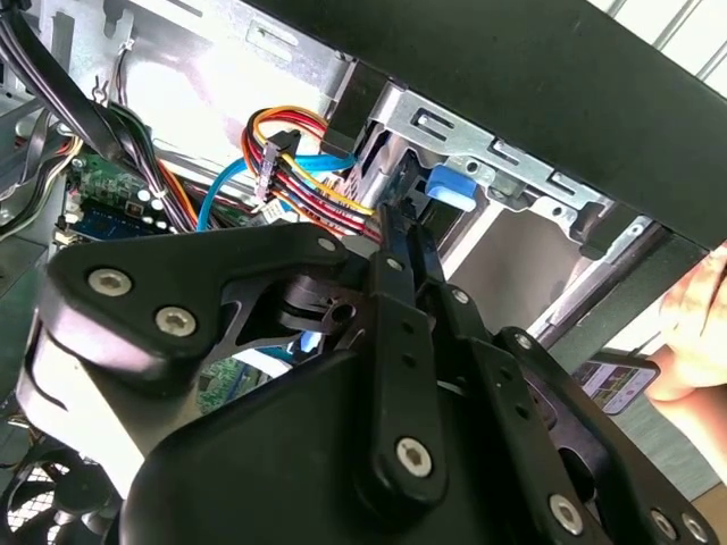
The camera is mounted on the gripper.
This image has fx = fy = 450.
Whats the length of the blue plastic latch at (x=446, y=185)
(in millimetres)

15 mm

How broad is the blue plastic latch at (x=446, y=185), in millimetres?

10 mm

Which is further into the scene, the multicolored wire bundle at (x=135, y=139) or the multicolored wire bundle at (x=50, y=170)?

The multicolored wire bundle at (x=50, y=170)

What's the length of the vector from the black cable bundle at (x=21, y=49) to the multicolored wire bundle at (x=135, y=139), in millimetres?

77 mm

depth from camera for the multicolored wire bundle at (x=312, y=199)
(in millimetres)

151 mm

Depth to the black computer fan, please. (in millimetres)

328 mm

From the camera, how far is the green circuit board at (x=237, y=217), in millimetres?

301 mm

